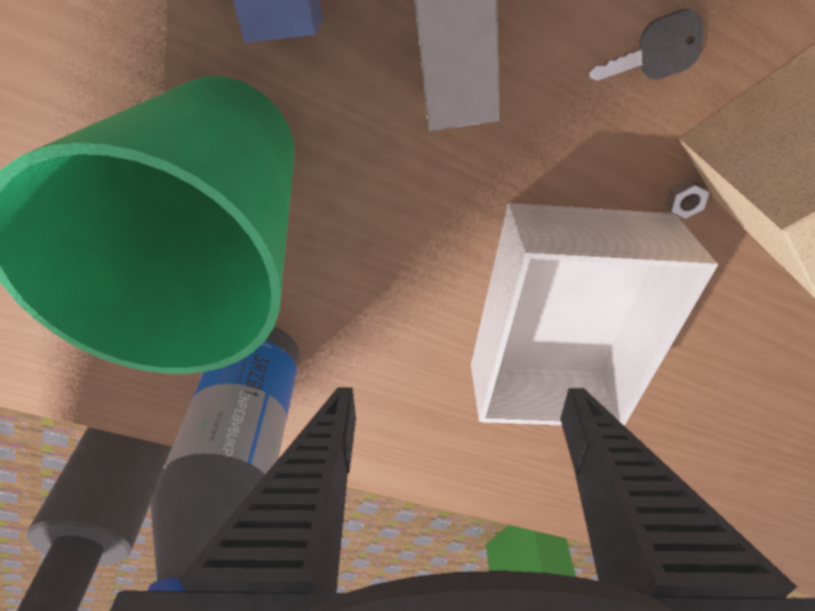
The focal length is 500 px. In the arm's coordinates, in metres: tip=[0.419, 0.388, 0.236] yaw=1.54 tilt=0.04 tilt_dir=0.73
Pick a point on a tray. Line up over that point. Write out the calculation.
Tray: at (582, 308)
Spot straight below the gripper: (430, 157)
Offset right in the image ≈ 0.095 m
Offset up in the image ≈ -0.096 m
Image right, in the arm's axes = (cos(yaw), sin(yaw)) = (cos(1.54), sin(1.54)) = (0.031, 1.000)
Image up, in the arm's axes = (-sin(yaw), cos(yaw)) = (-1.000, 0.031)
Move = offset right * image right + offset up * image up = 0.095 * (0.031, 1.000) + (-0.096) * (-1.000, 0.031) = (0.099, 0.092) m
Goal = tip + move = (0.419, 0.388) + (0.099, 0.092) = (0.518, 0.480) m
Length of the move = sqrt(0.099^2 + 0.092^2) = 0.135 m
Lined up before the move (within 0.02 m)? 0.135 >= 0.02, so no
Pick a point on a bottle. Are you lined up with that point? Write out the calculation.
Bottle: at (220, 452)
Spot straight below the gripper: (430, 157)
Offset right in the image ≈ -0.104 m
Offset up in the image ≈ -0.106 m
Image right, in the arm's axes = (cos(yaw), sin(yaw)) = (cos(1.54), sin(1.54)) = (0.031, 1.000)
Image up, in the arm's axes = (-sin(yaw), cos(yaw)) = (-1.000, 0.031)
Move = offset right * image right + offset up * image up = -0.104 * (0.031, 1.000) + (-0.106) * (-1.000, 0.031) = (0.103, -0.107) m
Goal = tip + move = (0.419, 0.388) + (0.103, -0.107) = (0.522, 0.281) m
Length of the move = sqrt(0.103^2 + (-0.107)^2) = 0.149 m
Lined up (within 0.02 m)? 0.149 >= 0.02, so no
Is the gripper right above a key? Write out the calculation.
Key: at (661, 47)
Spot straight below the gripper: (430, 157)
Offset right in the image ≈ 0.098 m
Offset up in the image ≈ 0.049 m
Image right, in the arm's axes = (cos(yaw), sin(yaw)) = (cos(1.54), sin(1.54)) = (0.031, 1.000)
Image up, in the arm's axes = (-sin(yaw), cos(yaw)) = (-1.000, 0.031)
Move = offset right * image right + offset up * image up = 0.098 * (0.031, 1.000) + 0.049 * (-1.000, 0.031) = (-0.046, 0.100) m
Goal = tip + move = (0.419, 0.388) + (-0.046, 0.100) = (0.373, 0.488) m
Length of the move = sqrt((-0.046)^2 + 0.100^2) = 0.110 m
Lined up (within 0.02 m)? 0.110 >= 0.02, so no
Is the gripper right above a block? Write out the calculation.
Block: at (459, 61)
Spot straight below the gripper: (430, 157)
Offset right in the image ≈ 0.007 m
Offset up in the image ≈ 0.054 m
Image right, in the arm's axes = (cos(yaw), sin(yaw)) = (cos(1.54), sin(1.54)) = (0.031, 1.000)
Image up, in the arm's axes = (-sin(yaw), cos(yaw)) = (-1.000, 0.031)
Move = offset right * image right + offset up * image up = 0.007 * (0.031, 1.000) + 0.054 * (-1.000, 0.031) = (-0.054, 0.009) m
Goal = tip + move = (0.419, 0.388) + (-0.054, 0.009) = (0.365, 0.397) m
Length of the move = sqrt((-0.054)^2 + 0.009^2) = 0.055 m
Lined up (within 0.02 m)? 0.055 >= 0.02, so no
